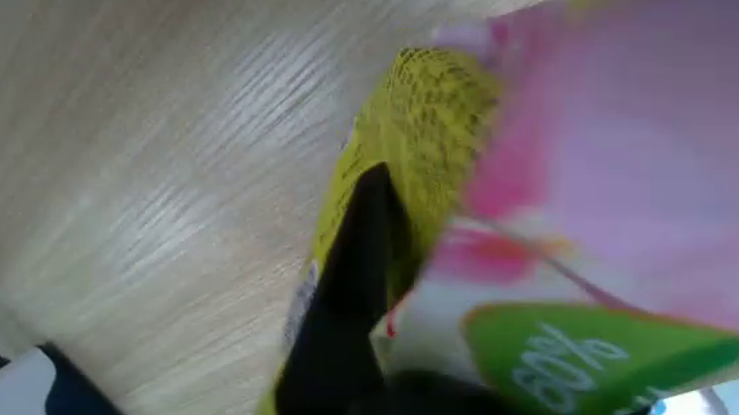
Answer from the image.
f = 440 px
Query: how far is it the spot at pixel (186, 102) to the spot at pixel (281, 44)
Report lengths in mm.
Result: Approximately 67 millimeters
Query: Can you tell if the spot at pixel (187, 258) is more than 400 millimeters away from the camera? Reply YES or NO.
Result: NO
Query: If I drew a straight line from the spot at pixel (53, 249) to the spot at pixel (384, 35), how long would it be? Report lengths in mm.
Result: Approximately 285 millimeters
